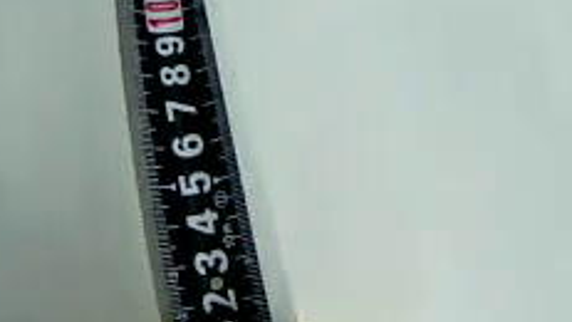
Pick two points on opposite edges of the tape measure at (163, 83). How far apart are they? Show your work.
Real size ≈ 2.3 cm
Edge pixels: (129, 91), (216, 73)
Size in pixels = √((216 − 129)² + (91 − 73)²) = 89 px
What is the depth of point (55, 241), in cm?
13.7
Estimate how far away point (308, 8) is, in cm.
15.9
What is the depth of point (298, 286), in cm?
13.0
